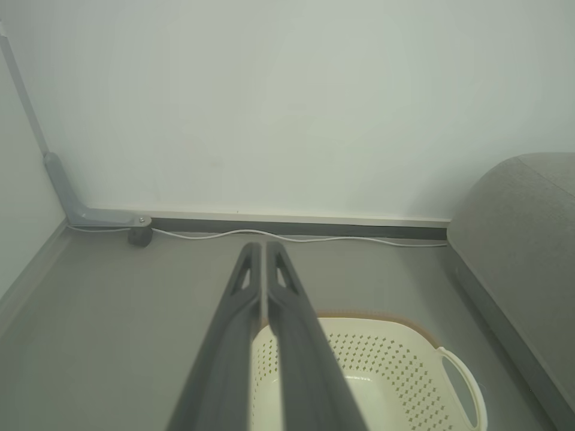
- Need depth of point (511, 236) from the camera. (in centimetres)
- About 55.1 cm from the camera.
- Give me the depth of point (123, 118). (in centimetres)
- Maybe 64.7 cm.
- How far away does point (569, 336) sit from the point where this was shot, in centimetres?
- It's roughly 42.8 cm from the lens.
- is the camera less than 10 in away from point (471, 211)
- nope
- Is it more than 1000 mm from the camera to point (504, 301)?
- nope
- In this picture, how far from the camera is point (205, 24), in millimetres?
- 553 mm.
